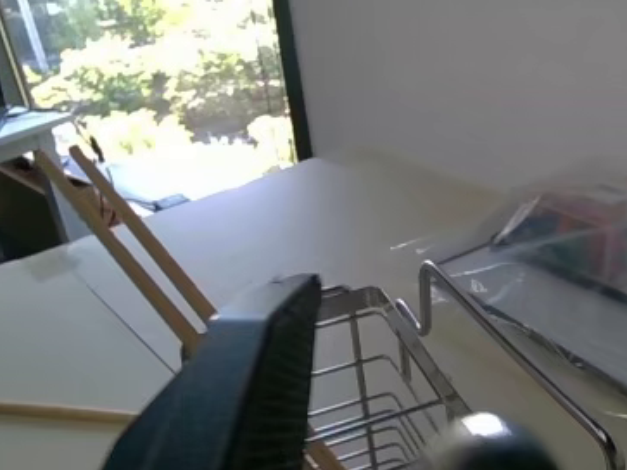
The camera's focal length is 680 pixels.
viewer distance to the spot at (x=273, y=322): 7.9 centimeters
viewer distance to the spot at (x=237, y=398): 6.8 centimeters
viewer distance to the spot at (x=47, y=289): 67.2 centimeters
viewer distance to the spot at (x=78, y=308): 62.6 centimeters
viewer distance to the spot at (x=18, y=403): 48.9 centimeters
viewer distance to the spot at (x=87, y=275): 68.7 centimeters
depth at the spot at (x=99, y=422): 46.2 centimeters
